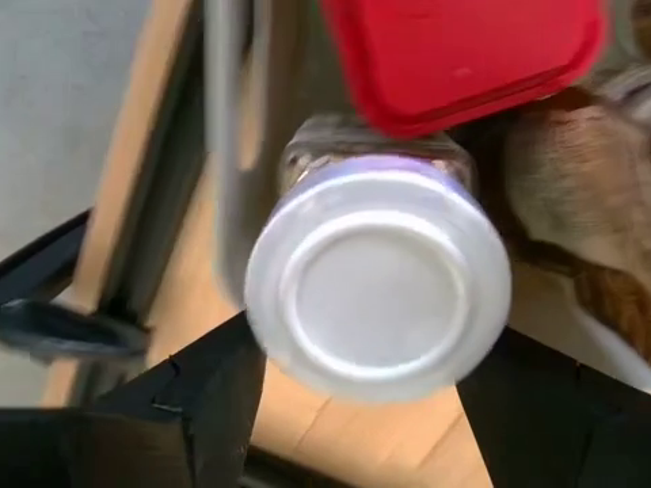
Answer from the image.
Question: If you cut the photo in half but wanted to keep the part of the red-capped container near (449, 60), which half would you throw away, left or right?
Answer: Left

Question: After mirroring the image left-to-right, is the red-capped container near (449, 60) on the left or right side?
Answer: Left

